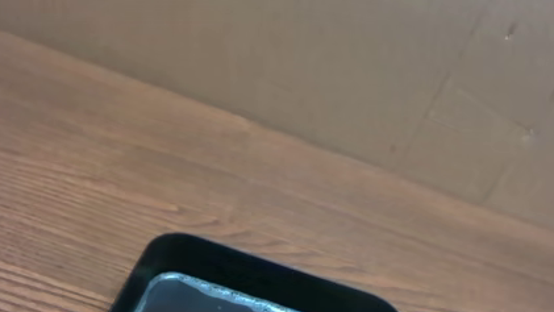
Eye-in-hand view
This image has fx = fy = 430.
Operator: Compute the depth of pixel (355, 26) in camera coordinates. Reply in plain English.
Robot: From the viewpoint of this photo, pixel (355, 26) is 22.3 inches away.
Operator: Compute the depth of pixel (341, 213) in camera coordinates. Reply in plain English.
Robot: From the viewpoint of this photo, pixel (341, 213) is 18.9 inches away.
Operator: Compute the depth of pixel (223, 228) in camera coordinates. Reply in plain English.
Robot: From the viewpoint of this photo, pixel (223, 228) is 15.4 inches away.
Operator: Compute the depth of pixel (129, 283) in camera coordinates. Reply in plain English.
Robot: From the viewpoint of this photo, pixel (129, 283) is 10.1 inches away.
